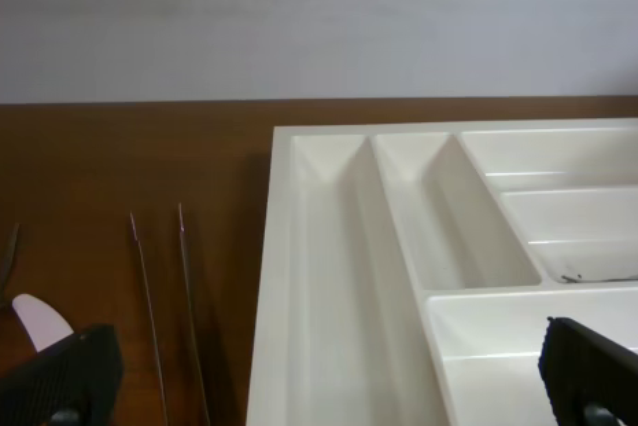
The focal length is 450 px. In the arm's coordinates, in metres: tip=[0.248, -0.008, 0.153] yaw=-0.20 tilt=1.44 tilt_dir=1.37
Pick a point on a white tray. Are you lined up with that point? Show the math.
White tray: pixel (435, 219)
Spot straight below the gripper: below the image
Error right in the image ≈ 0.089 m
Error up in the image ≈ 0.248 m
Image right, in the arm's axes = (cos(yaw), sin(yaw)) = (cos(-0.20), sin(-0.20)) = (0.980, -0.199)
Image up, in the arm's axes = (-sin(yaw), cos(yaw)) = (0.199, 0.980)
Move = error right × image right + error up × image up = 0.089 × (0.980, -0.199) + 0.248 × (0.199, 0.980) = (0.137, 0.225) m
Target = tip + move = (0.248, -0.008) + (0.137, 0.225) = (0.385, 0.217) m
Distance to move = √(0.137² + 0.225²) = 0.263 m
Lined up (within 0.02 m)? 0.263 ≥ 0.02, so no
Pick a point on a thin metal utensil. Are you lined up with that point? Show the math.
Thin metal utensil: pixel (131, 212)
Spot straight below the gripper: below the image
Error right in the image ≈ -0.182 m
Error up in the image ≈ 0.258 m
Image right, in the arm's axes = (cos(yaw), sin(yaw)) = (cos(-0.20), sin(-0.20)) = (0.980, -0.199)
Image up, in the arm's axes = (-sin(yaw), cos(yaw)) = (0.199, 0.980)
Move = error right × image right + error up × image up = -0.182 × (0.980, -0.199) + 0.258 × (0.199, 0.980) = (-0.127, 0.289) m
Target = tip + move = (0.248, -0.008) + (-0.127, 0.289) = (0.121, 0.281) m
Distance to move = √((-0.127)² + 0.289²) = 0.316 m
Lined up (within 0.02 m)? 0.316 ≥ 0.02, so no
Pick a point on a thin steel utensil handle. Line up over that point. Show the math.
Thin steel utensil handle: pixel (183, 234)
Spot straight below the gripper: below the image
Error right in the image ≈ -0.126 m
Error up in the image ≈ 0.230 m
Image right, in the arm's axes = (cos(yaw), sin(yaw)) = (cos(-0.20), sin(-0.20)) = (0.980, -0.199)
Image up, in the arm's axes = (-sin(yaw), cos(yaw)) = (0.199, 0.980)
Move = error right × image right + error up × image up = -0.126 × (0.980, -0.199) + 0.230 × (0.199, 0.980) = (-0.078, 0.250) m
Target = tip + move = (0.248, -0.008) + (-0.078, 0.250) = (0.170, 0.242) m
Distance to move = √((-0.078)² + 0.250²) = 0.262 m
Lined up before moving (within 0.02 m)? 0.262 ≥ 0.02, so no
